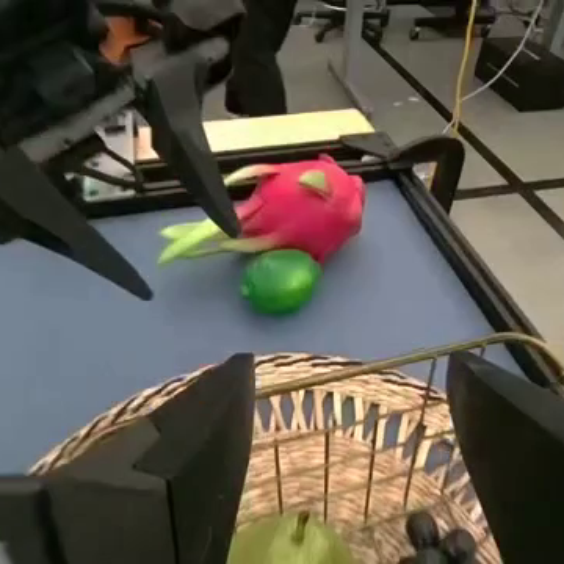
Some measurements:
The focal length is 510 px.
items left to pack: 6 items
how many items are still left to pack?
there are 6 items left to pack.
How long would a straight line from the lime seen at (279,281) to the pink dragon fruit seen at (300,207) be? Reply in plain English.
Straight-line distance, the lime seen at (279,281) to the pink dragon fruit seen at (300,207): 6.5 cm.
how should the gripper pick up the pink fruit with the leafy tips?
grip it gently around its thick round body rather than by the thin leafy tips.
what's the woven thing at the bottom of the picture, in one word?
basket
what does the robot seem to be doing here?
sorting fruit into a basket
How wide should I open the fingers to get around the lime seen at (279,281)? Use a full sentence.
To grasp the lime seen at (279,281), the gripper must open about 6.1 cm.
